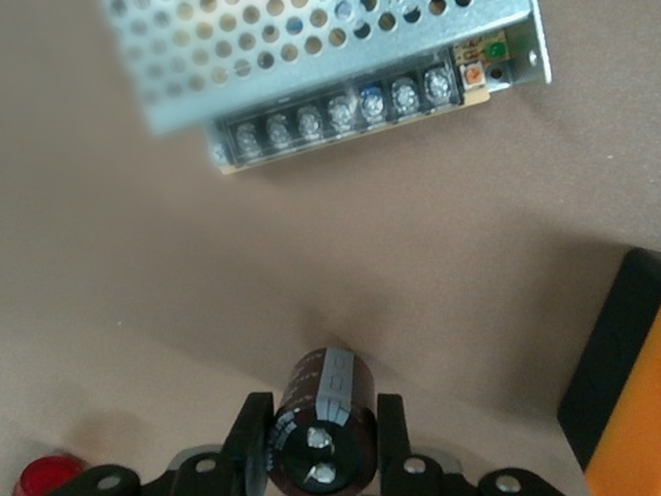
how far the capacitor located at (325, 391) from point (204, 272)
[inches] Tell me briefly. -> They're about 2.6 inches apart.
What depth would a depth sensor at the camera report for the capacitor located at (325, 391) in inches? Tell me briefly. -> Maybe 5.7 inches.
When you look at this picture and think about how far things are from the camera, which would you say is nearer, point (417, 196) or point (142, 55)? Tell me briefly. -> Going with point (142, 55).
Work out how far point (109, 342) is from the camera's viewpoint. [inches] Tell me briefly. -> It's about 7.9 inches away.
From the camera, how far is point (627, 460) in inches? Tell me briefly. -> It's 5.5 inches away.
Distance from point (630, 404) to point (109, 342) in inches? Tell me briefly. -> Looks like 6.8 inches.
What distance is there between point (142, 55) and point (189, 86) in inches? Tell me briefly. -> approx 0.6 inches
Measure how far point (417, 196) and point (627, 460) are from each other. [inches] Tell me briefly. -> 3.7 inches or so.
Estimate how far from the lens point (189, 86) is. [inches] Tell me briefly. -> 5.0 inches from the camera.
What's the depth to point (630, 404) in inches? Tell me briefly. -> Roughly 5.6 inches.
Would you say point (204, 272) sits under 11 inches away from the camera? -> yes
